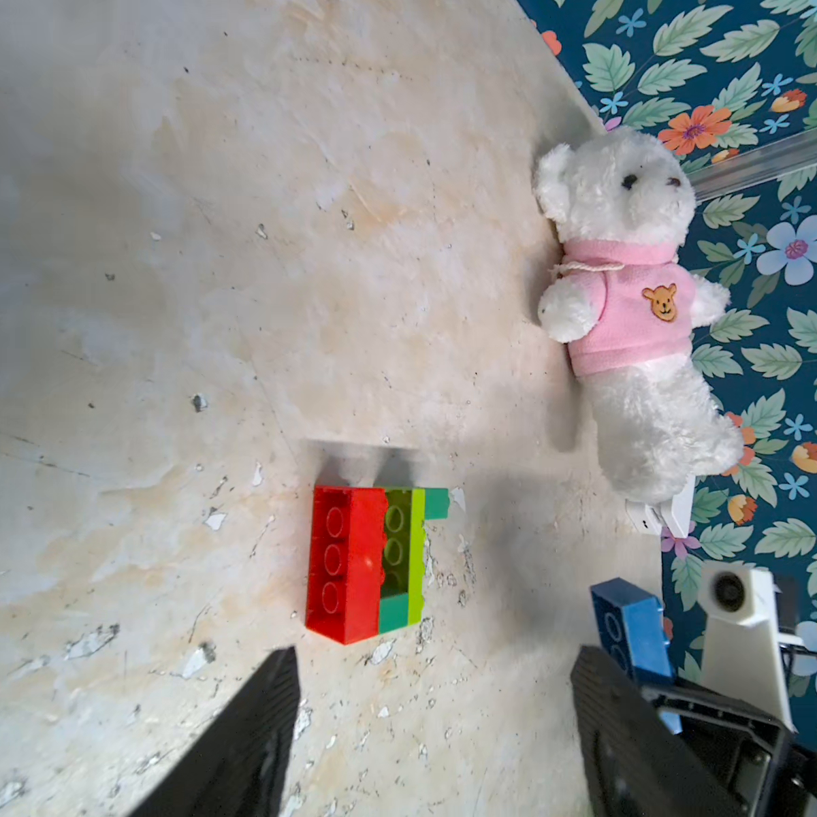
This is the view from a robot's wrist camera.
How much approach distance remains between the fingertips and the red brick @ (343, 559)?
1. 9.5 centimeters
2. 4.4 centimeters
1
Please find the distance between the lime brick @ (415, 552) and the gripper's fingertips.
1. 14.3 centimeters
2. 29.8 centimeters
1
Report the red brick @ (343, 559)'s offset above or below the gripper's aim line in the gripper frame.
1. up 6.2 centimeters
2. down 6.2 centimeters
2
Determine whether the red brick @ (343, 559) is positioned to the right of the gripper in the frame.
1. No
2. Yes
1
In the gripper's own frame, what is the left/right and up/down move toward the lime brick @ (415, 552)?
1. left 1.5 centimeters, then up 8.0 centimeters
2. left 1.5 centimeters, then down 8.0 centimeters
2
